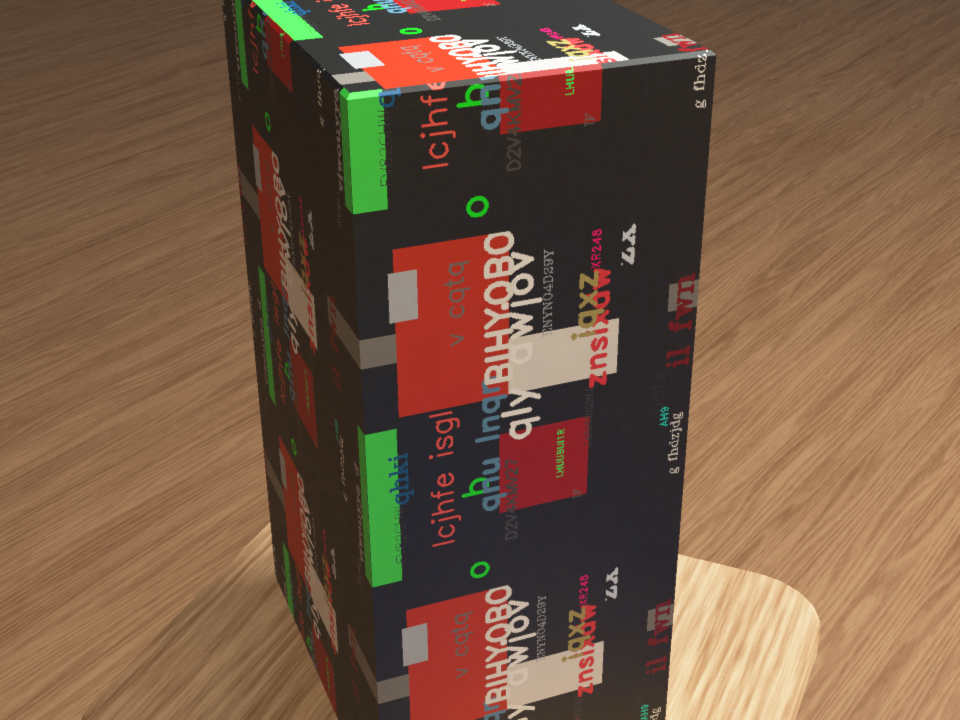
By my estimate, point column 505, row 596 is 27.2cm from the camera.
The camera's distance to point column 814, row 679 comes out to 66.0cm.
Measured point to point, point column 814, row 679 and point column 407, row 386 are 47.7cm apart.
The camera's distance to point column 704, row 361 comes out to 94.5cm.
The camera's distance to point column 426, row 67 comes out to 22.7cm.
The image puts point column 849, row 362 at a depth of 94.2cm.
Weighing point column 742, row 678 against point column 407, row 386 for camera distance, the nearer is point column 407, row 386.
